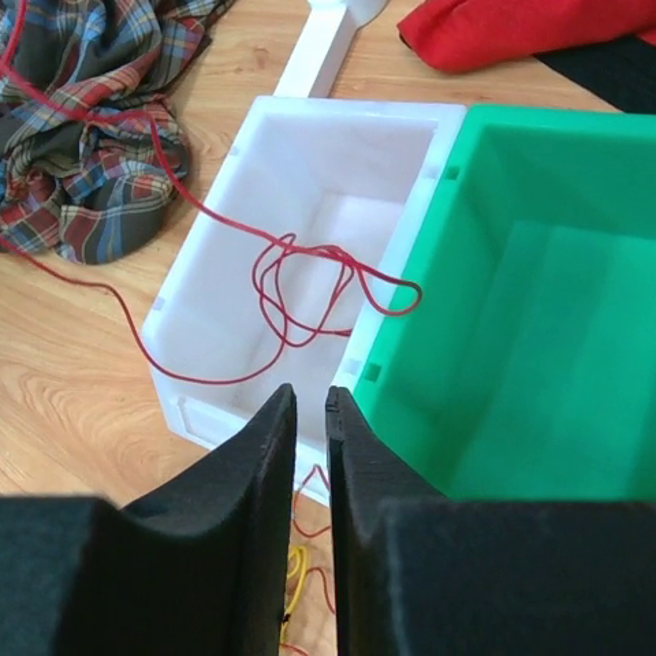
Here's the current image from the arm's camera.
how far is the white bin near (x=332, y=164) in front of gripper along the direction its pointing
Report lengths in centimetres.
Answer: 19.9 cm
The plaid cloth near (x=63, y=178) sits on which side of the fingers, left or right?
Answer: Left
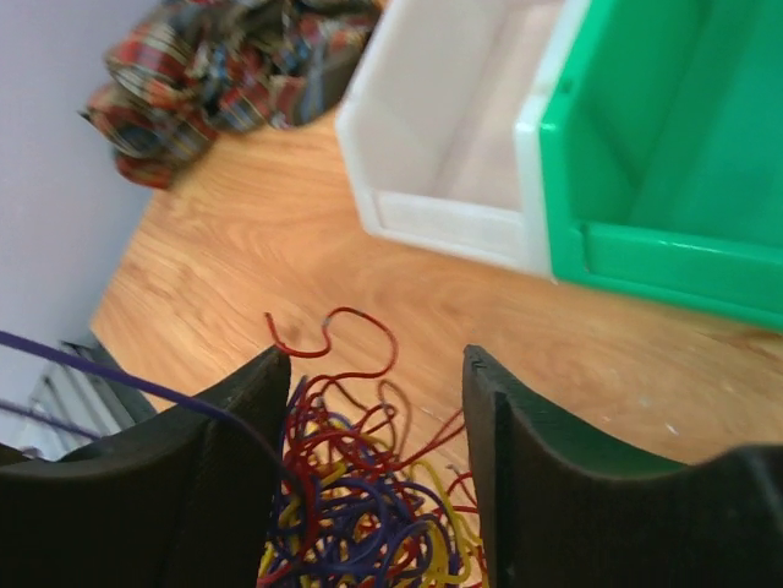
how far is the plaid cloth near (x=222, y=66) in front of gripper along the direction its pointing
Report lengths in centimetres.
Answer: 37.0 cm
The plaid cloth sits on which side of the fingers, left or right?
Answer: Left
